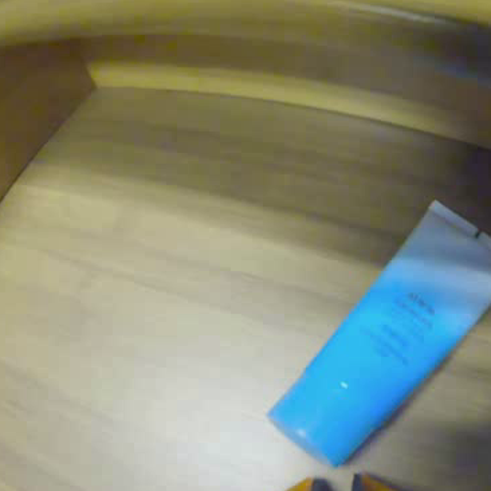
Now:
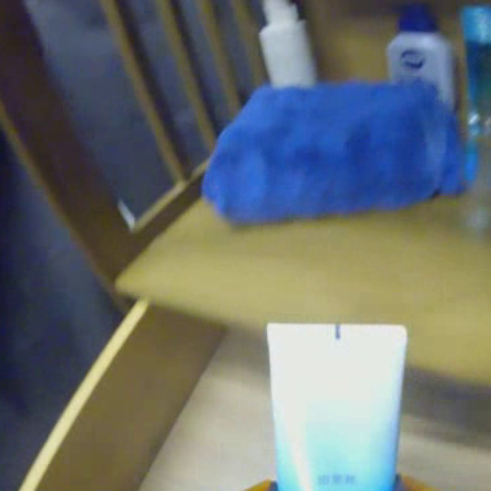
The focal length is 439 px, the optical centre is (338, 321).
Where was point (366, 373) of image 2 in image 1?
moved
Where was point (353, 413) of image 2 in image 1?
moved
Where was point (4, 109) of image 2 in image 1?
out of view
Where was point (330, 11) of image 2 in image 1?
out of view
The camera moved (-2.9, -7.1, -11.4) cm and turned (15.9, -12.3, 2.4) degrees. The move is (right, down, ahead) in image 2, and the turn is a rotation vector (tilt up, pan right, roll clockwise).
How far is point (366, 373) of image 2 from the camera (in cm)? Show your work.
In image 1: it moved, so can't triangulate
Depth ≈ 12.4 cm
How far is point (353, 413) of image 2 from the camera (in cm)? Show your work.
In image 1: it moved, so can't triangulate
Depth ≈ 12.4 cm
